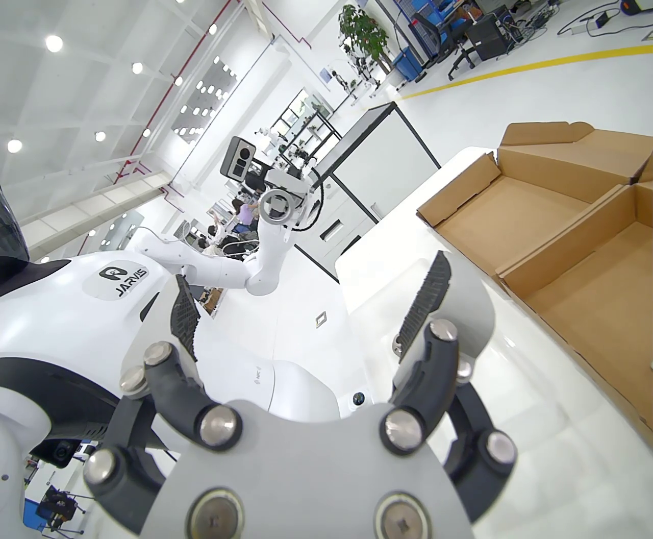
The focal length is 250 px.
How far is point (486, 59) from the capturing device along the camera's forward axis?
111.13 inches

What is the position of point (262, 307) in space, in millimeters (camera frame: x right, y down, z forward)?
(-692, 625, 3433)

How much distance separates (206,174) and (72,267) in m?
6.332

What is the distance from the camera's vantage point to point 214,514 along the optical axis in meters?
0.043

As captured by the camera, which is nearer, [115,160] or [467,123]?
[467,123]

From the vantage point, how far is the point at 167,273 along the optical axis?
1.473ft

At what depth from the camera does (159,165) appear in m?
5.894

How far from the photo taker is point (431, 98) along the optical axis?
11.251ft

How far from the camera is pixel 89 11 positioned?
9.105ft

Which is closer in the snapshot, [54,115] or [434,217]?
[434,217]

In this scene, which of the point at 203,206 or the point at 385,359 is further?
the point at 203,206

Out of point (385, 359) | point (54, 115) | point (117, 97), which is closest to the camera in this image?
point (385, 359)

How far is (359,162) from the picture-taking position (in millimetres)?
1022

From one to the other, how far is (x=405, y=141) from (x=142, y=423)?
116.2 centimetres

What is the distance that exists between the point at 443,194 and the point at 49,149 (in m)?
5.829

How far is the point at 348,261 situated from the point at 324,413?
53.8 centimetres

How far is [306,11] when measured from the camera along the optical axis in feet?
14.003

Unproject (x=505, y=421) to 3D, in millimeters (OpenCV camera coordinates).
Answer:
(250, 203, 292)

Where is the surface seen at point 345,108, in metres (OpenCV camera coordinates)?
(0.702, -3.172, 4.920)

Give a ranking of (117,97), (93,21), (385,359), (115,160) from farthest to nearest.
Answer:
1. (115,160)
2. (117,97)
3. (93,21)
4. (385,359)

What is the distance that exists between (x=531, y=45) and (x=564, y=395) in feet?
11.809

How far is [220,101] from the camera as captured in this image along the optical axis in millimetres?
5359

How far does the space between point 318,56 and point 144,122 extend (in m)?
3.903
